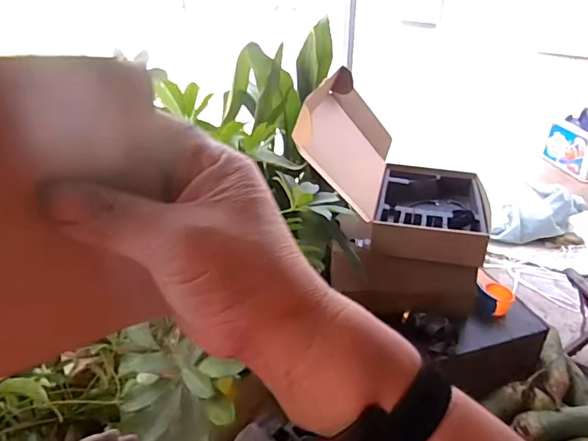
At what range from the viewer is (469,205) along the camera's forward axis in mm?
1184

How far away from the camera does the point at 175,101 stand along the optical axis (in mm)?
641

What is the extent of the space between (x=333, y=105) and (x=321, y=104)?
48mm

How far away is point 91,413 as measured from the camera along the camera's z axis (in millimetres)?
734

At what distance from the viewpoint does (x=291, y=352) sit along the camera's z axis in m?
0.198

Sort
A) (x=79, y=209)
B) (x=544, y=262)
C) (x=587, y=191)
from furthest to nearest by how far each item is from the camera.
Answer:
(x=587, y=191) → (x=544, y=262) → (x=79, y=209)

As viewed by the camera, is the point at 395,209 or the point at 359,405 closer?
the point at 359,405

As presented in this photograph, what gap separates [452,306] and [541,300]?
58.6 centimetres

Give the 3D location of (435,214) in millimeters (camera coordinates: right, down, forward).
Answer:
(345, -14, 1075)

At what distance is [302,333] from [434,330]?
0.917 m

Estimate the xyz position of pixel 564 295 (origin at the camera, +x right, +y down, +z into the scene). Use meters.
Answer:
(0.891, 0.247, 1.422)

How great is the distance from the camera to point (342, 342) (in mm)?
202

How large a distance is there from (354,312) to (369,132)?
43.47 inches

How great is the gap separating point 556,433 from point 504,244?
0.915 m

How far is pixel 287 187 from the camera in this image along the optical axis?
672 millimetres

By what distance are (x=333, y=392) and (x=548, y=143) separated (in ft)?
9.023

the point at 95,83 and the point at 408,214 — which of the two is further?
the point at 408,214

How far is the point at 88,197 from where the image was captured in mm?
189

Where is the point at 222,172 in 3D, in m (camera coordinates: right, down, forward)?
(-0.031, -0.021, 0.207)

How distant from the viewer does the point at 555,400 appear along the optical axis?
1039mm

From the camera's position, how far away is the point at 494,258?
168.7 centimetres

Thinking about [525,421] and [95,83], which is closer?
[95,83]

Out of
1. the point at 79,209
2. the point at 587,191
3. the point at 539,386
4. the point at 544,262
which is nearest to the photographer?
the point at 79,209
